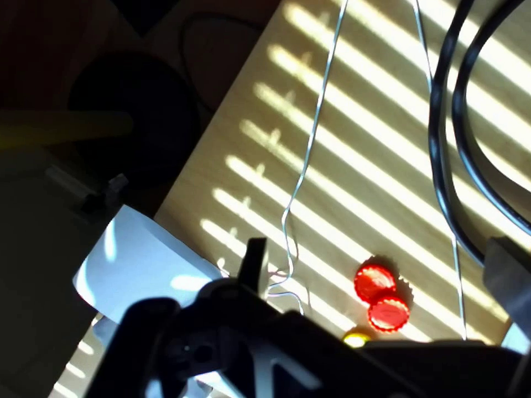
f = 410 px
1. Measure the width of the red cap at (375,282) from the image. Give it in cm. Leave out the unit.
3.0
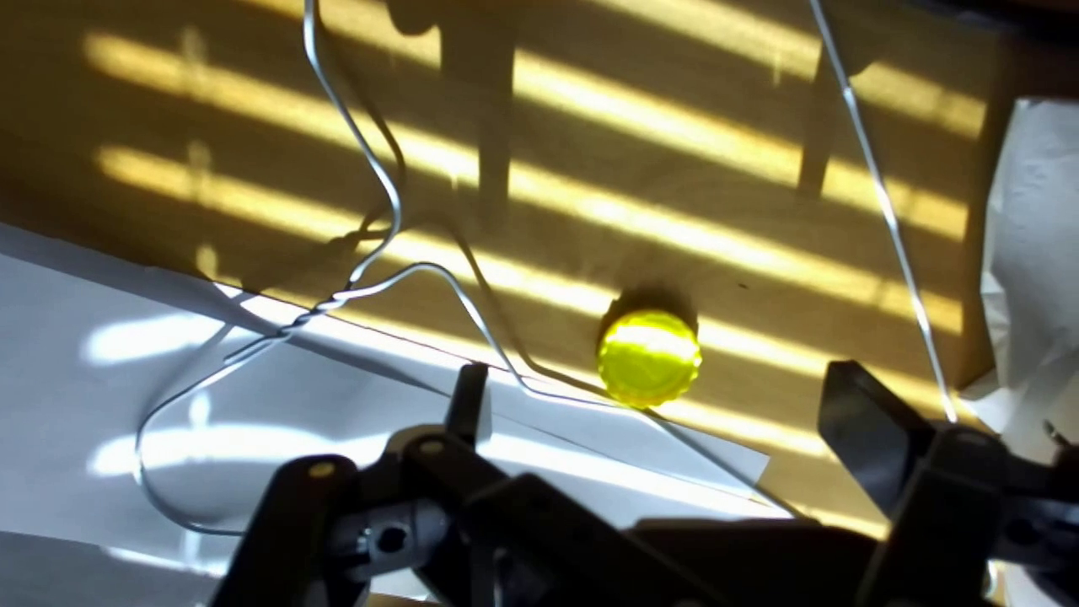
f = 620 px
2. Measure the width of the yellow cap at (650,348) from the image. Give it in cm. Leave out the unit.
3.1
